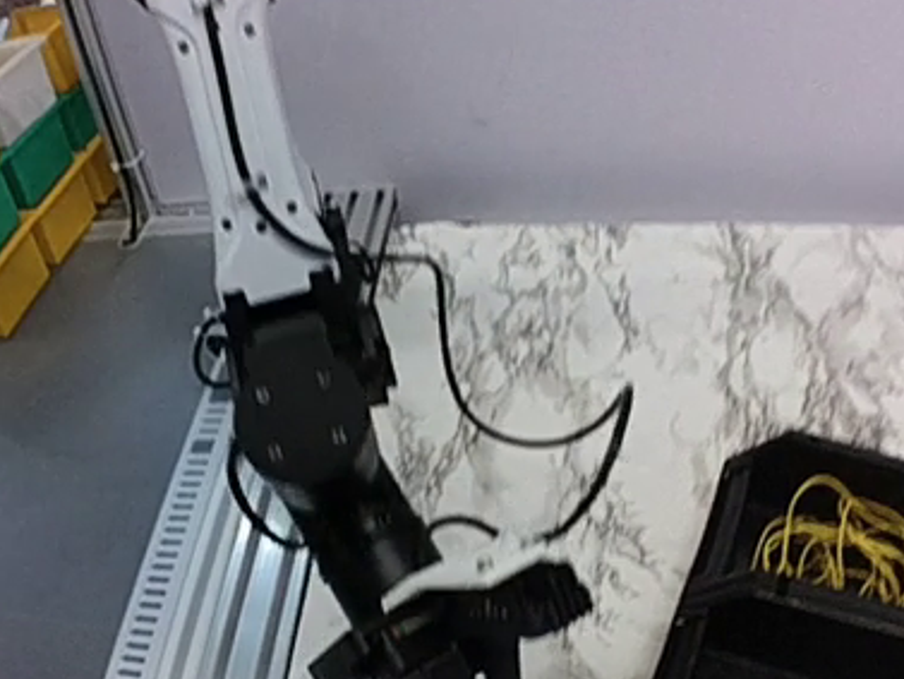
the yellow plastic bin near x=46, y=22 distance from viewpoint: 84.9 centimeters
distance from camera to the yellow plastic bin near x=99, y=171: 92.4 centimeters
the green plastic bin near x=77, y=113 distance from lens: 86.5 centimeters
